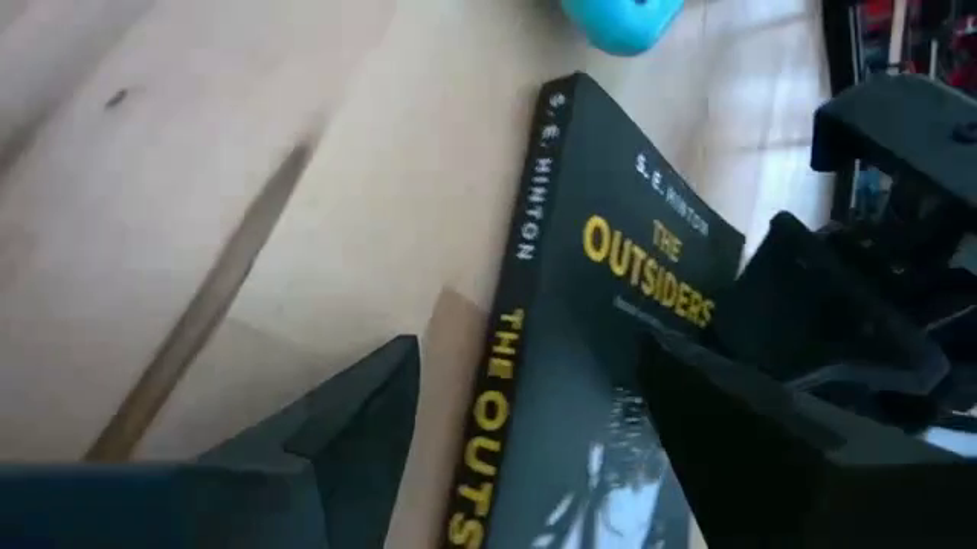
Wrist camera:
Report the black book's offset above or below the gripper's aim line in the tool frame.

0.013 metres up.

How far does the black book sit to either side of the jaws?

0.028 metres to the right.

